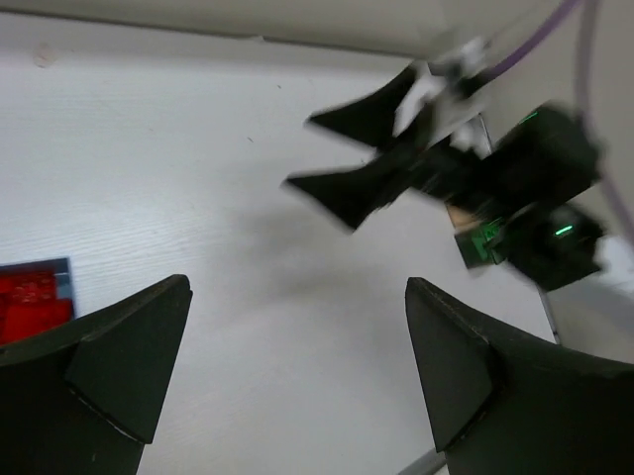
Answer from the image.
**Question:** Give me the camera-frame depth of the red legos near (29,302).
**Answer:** 0.372 metres

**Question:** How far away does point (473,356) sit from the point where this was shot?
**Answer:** 0.086 metres

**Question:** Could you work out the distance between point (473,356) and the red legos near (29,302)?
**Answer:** 0.421 metres

